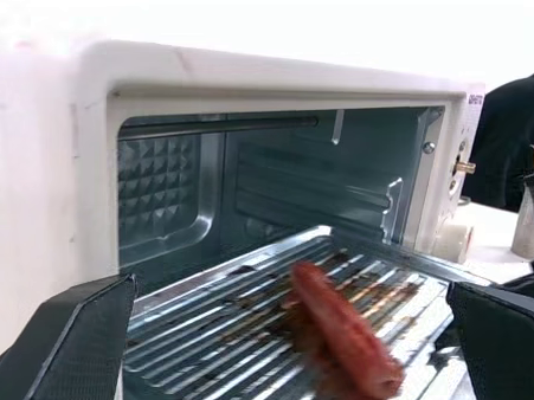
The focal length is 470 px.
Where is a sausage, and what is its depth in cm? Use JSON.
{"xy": [374, 372], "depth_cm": 22.6}
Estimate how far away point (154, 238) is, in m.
0.445
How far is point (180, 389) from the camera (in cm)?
22.6
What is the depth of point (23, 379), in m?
0.062
